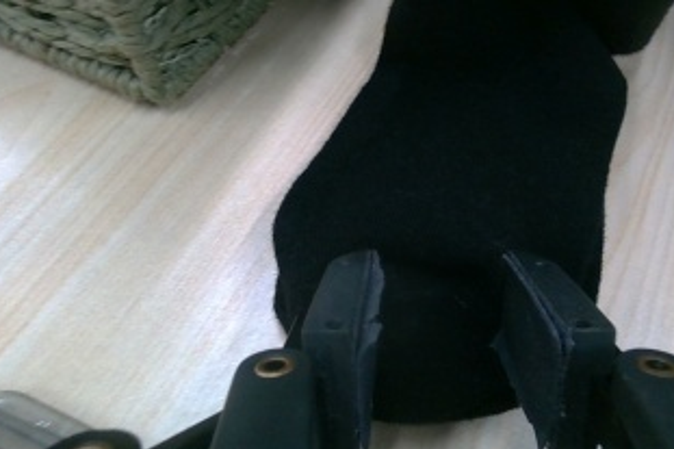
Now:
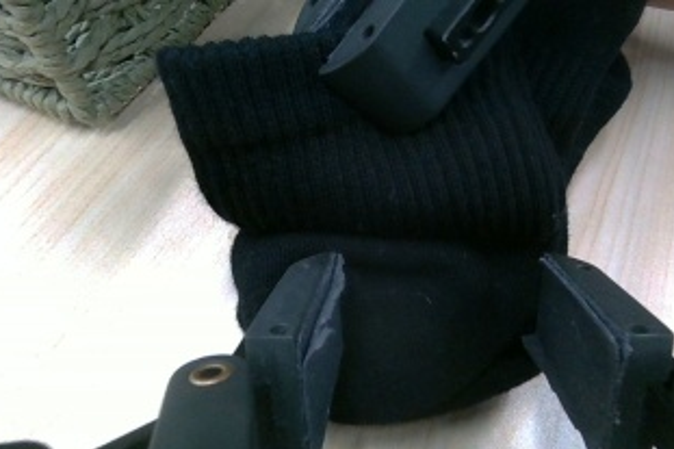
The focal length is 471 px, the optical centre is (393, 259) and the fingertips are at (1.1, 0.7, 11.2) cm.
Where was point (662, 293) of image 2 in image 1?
out of view
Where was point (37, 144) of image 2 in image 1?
[108, 121]
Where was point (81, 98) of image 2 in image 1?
[153, 77]
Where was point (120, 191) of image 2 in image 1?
[185, 167]
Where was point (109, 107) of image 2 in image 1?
[176, 87]
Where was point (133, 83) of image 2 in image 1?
[198, 65]
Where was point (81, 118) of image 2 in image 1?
[151, 96]
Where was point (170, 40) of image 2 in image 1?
[231, 25]
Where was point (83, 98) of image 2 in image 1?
[155, 77]
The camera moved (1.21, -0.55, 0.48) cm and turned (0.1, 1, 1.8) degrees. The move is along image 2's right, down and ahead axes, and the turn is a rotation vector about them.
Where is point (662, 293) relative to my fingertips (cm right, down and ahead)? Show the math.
Same point in image 1: out of view, so can't triangulate
Depth ≈ 13.1 cm
Right of the camera = (x - centre x) × depth / focal length = (662 - 393) × 13.1 / 471 = 7.5 cm
Down from the camera = (y - centre y) × depth / focal length = (293 - 259) × 13.1 / 471 = 0.9 cm
From the fingertips = (right, down, depth) - fingertips = (7.5, 0.9, 13.1) - (1.1, 0.7, 11.2) = (6.4, 0.2, 1.9) cm
Would the fingertips close on that exact spot? no
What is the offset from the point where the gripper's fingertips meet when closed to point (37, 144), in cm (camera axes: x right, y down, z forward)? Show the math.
Same point in image 1: (108, 121)
Lens distortion: small
Without the rotation = (108, 121) rotated by (-0.1, -1, -1.8) degrees = (93, 130)
Shift in x = 93 - 37 = 56 px
Pixels from centre = 93 - 393 = -300 px
Depth = (focal length × move right - pixels from centre × move ahead) / shift = (471 × 1.21 - (-300) × 0.48) / 56 = (569.91 - (-144)) / 56 = 713.91 / 56 = 12.7 cm
Right of the camera = (x - centre x) × depth / focal length = (37 - 393) × 12.7 / 471 = -9.6 cm
Down from the camera = (y - centre y) × depth / focal length = (144 - 259) × 12.7 / 471 = -3.1 cm
From the fingertips = (right, down, depth) - fingertips = (-9.6, -3.1, 12.7) - (1.1, 0.7, 11.2) = (-10.7, -3.8, 1.5) cm
Would the fingertips close on that exact spot? no
